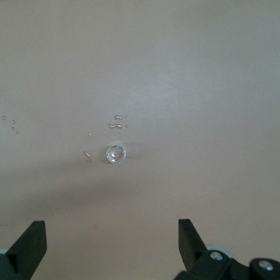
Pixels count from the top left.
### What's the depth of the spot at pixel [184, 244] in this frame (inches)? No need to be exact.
Depth: 5 inches.

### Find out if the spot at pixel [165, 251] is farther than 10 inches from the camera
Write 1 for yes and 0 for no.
1

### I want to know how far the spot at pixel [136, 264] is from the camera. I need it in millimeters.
Estimated at 673 millimeters.

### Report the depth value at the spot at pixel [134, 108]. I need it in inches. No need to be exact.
Its depth is about 25 inches.

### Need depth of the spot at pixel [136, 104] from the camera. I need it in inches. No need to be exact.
I'd say 25 inches.

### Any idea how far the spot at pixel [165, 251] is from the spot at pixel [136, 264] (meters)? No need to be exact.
It comes to 0.10 meters.

